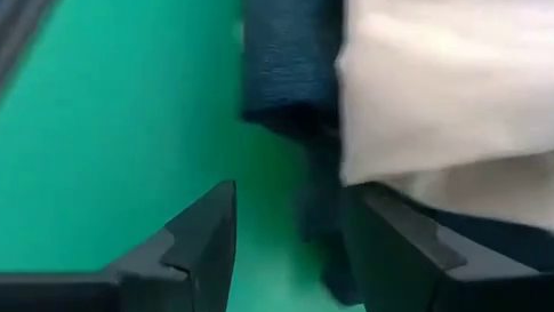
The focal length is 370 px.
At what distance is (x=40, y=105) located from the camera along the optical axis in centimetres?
17.9

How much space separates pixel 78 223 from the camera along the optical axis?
0.17m

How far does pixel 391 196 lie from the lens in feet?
0.30

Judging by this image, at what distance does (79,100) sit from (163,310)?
0.569ft

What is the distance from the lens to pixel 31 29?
18.3 cm

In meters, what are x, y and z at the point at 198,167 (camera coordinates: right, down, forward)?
(-0.043, 0.006, 0.198)

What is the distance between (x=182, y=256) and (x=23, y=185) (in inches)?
6.00

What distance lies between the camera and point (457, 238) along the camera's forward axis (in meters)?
0.07

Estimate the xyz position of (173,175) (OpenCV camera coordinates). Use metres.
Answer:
(-0.055, 0.010, 0.193)

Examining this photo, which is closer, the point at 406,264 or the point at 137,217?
the point at 406,264

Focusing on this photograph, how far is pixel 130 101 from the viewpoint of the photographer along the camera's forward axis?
7.63 inches

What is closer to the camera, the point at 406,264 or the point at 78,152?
the point at 406,264

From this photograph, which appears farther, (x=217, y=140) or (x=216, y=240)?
(x=217, y=140)

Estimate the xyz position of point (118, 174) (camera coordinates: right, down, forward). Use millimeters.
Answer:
(-81, 9, 185)

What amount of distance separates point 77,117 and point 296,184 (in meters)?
0.12

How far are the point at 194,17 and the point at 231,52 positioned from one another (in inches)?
1.18

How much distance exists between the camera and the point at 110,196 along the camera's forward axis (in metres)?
0.18

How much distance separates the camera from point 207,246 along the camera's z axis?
0.218 feet

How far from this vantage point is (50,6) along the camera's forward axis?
0.19 meters

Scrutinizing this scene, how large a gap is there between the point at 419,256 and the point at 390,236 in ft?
0.04

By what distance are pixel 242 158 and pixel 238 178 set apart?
1.2 centimetres
